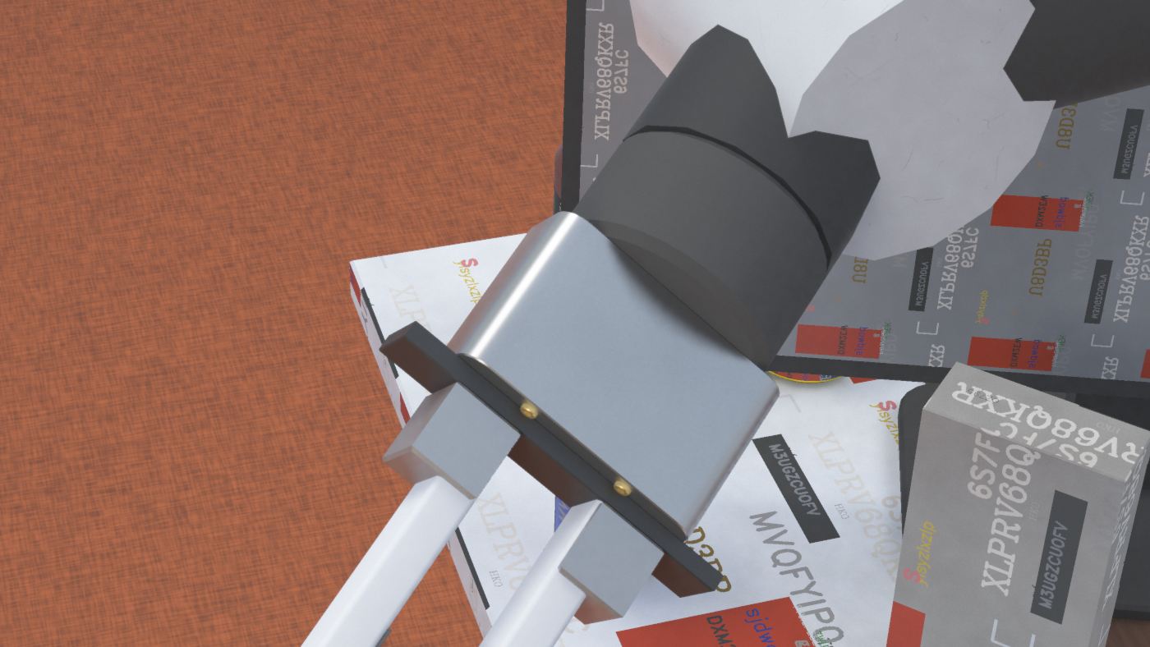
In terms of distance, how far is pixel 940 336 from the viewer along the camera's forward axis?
3.922ft

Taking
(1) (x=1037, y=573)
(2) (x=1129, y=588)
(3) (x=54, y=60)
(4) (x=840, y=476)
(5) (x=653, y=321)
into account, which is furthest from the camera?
(3) (x=54, y=60)

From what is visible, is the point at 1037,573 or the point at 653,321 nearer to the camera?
the point at 653,321

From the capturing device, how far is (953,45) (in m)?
0.68

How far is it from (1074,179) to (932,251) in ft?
0.26

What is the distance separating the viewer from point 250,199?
3054mm

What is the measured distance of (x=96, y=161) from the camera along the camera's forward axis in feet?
10.21

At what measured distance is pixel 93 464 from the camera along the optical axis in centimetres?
264.4

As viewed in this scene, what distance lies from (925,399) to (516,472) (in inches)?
9.09

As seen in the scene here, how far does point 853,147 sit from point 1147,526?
616 mm

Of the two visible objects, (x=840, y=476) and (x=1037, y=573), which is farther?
(x=840, y=476)

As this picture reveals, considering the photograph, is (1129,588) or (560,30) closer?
(1129,588)

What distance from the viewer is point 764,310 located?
661 millimetres

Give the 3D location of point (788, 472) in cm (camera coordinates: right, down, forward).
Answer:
(11.4, 8.0, 127.9)

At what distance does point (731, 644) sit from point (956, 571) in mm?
133

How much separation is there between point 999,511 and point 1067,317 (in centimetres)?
15.5

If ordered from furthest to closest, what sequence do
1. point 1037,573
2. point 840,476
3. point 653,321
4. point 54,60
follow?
point 54,60, point 840,476, point 1037,573, point 653,321

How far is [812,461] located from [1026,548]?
232 mm

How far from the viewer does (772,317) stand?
2.180 feet

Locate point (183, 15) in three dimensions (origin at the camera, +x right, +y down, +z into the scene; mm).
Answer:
(-560, -441, 3409)

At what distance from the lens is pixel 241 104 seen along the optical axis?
3228 mm

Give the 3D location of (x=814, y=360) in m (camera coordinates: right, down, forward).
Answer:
(0.122, 0.019, 1.212)

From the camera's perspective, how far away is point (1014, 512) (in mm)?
1061
